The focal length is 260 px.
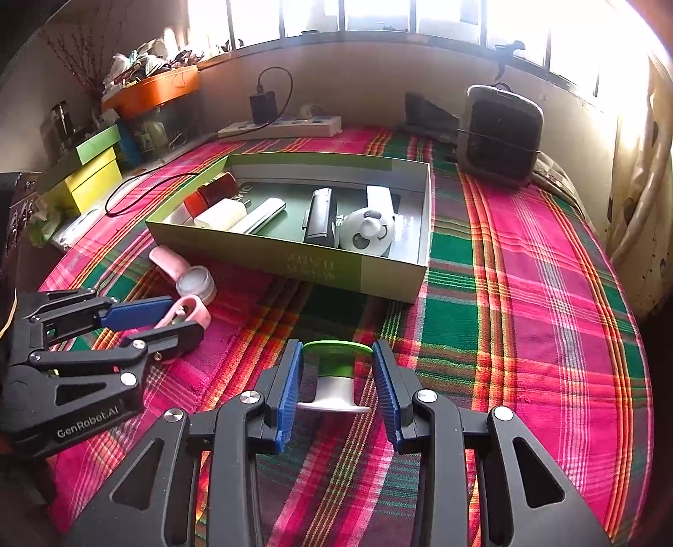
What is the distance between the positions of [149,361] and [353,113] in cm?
54.4

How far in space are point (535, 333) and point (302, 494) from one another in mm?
174

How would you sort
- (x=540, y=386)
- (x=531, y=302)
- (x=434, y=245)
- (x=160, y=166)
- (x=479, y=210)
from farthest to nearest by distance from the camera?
(x=160, y=166) > (x=479, y=210) > (x=434, y=245) > (x=531, y=302) > (x=540, y=386)

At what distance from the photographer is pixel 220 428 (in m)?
0.060

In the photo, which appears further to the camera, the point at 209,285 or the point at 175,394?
the point at 209,285

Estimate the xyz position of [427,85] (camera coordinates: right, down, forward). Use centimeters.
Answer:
(17.6, -37.4, 36.2)

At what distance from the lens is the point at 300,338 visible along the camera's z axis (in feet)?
0.489

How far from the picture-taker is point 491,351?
13.4 cm

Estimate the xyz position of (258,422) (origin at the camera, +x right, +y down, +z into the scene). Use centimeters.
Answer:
(-2.4, 4.3, 7.0)

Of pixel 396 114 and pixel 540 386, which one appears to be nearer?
pixel 540 386

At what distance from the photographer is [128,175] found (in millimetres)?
422

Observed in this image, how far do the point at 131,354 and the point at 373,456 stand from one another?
126 millimetres

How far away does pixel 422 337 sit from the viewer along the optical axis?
145mm

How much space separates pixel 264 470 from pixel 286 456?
1.4 cm

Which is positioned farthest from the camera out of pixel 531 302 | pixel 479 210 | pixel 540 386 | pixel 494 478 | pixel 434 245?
pixel 479 210

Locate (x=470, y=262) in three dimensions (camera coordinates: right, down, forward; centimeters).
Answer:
(10.7, -1.6, 18.6)

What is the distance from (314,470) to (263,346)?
0.251ft

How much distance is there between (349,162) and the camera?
24.7 cm

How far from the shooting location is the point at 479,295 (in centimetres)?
16.2

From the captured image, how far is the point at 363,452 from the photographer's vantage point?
0.105 m

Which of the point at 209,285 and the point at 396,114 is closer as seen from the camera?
the point at 209,285

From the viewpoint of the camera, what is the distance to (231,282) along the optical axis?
0.180m

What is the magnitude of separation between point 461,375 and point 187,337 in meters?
0.162
